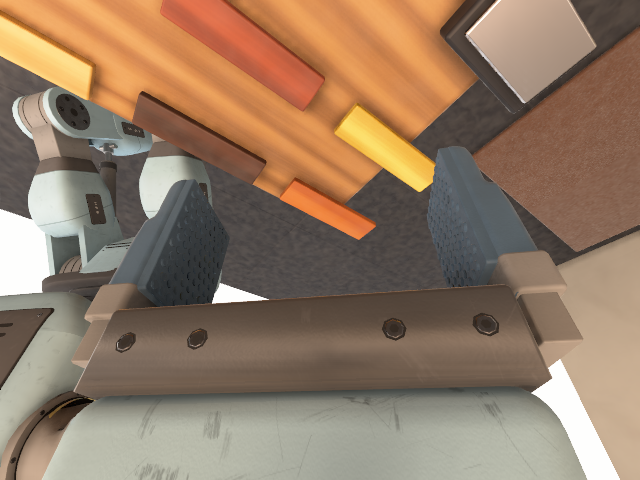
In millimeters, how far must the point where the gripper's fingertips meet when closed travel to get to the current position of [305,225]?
1690

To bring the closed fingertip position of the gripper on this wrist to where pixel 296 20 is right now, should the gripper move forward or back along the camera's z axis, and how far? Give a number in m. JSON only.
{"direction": "forward", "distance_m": 0.194}

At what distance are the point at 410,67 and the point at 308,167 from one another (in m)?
0.192

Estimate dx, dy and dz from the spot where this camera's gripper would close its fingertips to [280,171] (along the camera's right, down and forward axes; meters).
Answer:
(-0.062, -0.091, 0.346)

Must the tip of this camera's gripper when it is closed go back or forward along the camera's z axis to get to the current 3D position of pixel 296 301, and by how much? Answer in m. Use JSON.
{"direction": "back", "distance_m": 0.061}

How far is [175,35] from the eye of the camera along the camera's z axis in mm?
336

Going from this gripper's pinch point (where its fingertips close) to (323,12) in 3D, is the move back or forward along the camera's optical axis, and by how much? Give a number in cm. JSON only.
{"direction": "forward", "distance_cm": 18.8}

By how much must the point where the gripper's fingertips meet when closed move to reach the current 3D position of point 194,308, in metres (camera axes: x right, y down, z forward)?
(-0.029, 0.034, -0.058)

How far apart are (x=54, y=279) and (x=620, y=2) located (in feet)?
6.097

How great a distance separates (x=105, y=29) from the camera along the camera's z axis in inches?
13.08

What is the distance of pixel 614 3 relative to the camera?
985mm

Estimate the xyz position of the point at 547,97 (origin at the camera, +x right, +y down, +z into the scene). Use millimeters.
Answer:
(914, -573, 1203)

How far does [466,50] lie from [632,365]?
7.221ft

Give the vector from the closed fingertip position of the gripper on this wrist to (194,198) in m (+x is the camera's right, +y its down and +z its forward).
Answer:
(-0.050, 0.001, -0.010)

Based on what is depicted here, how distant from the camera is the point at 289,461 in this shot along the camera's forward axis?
0.161 feet

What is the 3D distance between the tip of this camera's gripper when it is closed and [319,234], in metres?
1.748

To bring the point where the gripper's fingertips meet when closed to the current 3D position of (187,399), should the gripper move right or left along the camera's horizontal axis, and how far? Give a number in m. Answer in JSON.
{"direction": "left", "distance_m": 0.026}

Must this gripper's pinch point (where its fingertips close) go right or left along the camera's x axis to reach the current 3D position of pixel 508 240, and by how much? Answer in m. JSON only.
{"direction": "right", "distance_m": 0.050}

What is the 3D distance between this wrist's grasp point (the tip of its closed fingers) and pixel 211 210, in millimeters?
47

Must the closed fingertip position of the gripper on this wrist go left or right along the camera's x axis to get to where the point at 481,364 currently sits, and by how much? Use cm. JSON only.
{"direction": "right", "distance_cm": 3.0}
